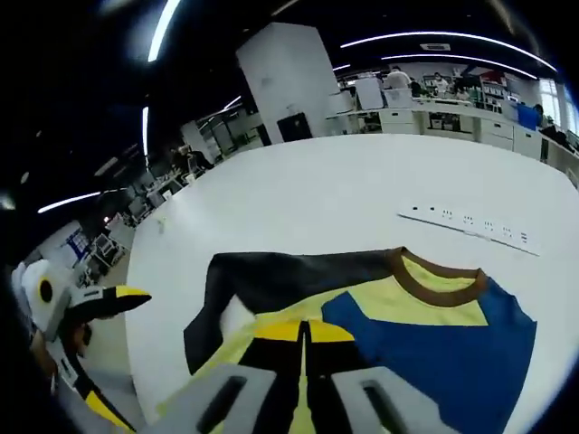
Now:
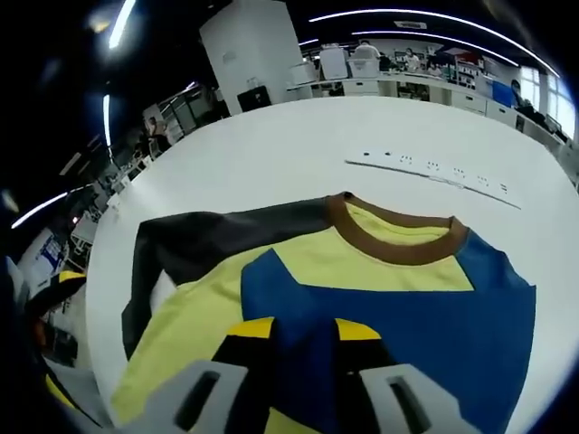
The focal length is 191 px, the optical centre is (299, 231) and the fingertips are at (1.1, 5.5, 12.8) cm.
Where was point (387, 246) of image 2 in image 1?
[431, 292]
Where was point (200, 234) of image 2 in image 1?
[280, 273]
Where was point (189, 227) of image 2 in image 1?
[269, 266]
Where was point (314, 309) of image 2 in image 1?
[378, 337]
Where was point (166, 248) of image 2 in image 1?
[243, 280]
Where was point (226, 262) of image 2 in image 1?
[308, 299]
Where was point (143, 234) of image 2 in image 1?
[217, 264]
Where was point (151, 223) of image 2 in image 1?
[227, 257]
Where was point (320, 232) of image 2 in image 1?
[383, 280]
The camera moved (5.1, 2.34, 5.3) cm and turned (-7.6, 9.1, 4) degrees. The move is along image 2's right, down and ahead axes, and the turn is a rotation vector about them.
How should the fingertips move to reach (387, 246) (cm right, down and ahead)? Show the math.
In image 1: (431, 292)
Lens distortion: too large to triangulate
Depth ≈ 15.1 cm
Right of the camera ≈ 7.5 cm
Down from the camera ≈ 1.3 cm
From the fingertips = (right, down, depth) − fingertips = (7.5, 1.3, 15.1) − (1.1, 5.5, 12.8) = (6.4, -4.2, 2.3) cm
Would the fingertips close on that exact spot? no
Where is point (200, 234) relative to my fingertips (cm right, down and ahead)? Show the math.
In image 1: (280, 273)
Lens distortion: too large to triangulate
Depth ≈ 20.1 cm
Right of the camera ≈ -11.6 cm
Down from the camera ≈ 0.4 cm
From the fingertips = (right, down, depth) − fingertips = (-11.6, 0.4, 20.1) − (1.1, 5.5, 12.8) = (-12.7, -5.1, 7.3) cm
Would the fingertips close on that exact spot? no
